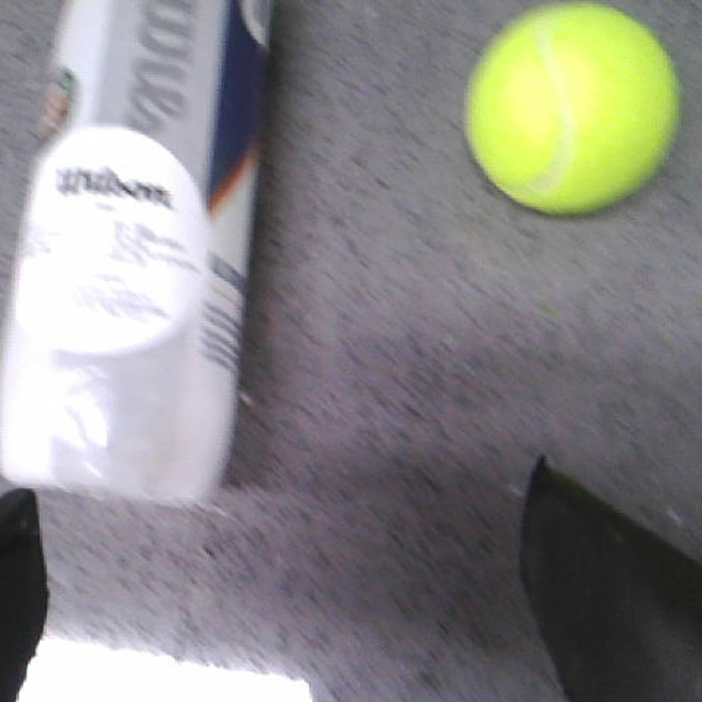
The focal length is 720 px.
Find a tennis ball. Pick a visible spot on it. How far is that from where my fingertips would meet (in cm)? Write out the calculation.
Where the fingertips would meet: at (284, 531), depth: about 11.7 cm
Tennis ball: at (572, 95), depth: about 22.7 cm
Ahead = object depth - fingertip depth = 22.7 - 11.7 = 11.0 cm
Right of the fingertips: about 9.1 cm
Down from the fingertips: about -10.7 cm
Distance = sqrt(ahead^2 + right^2 + down^2) = sqrt(11.0^2 + 9.1^2 + (-10.7)^2) = 17.8 cm
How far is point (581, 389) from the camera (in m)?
0.258
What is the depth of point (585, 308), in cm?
26.7
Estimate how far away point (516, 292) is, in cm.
27.1
